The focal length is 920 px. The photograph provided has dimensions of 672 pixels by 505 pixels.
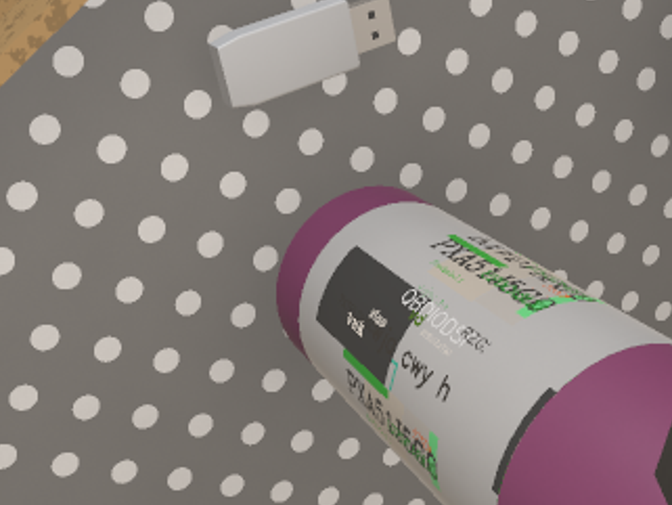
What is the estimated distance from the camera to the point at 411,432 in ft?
0.638

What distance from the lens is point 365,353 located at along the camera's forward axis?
8.26 inches

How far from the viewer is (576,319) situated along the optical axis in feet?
0.595

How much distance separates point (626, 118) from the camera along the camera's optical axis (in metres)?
0.287

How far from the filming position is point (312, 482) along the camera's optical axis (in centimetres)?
28.1

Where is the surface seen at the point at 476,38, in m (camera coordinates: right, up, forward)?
(0.038, 0.058, 0.252)

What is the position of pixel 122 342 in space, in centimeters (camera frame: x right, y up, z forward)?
(-5.5, -2.3, 23.6)

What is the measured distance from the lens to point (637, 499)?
0.492 ft

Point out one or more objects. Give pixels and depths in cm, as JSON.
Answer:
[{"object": "bottle", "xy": [541, 426], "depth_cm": 16.5}, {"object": "USB stick", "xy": [298, 49], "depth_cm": 22.1}]

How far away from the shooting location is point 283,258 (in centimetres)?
24.9

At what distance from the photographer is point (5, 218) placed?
0.691 ft
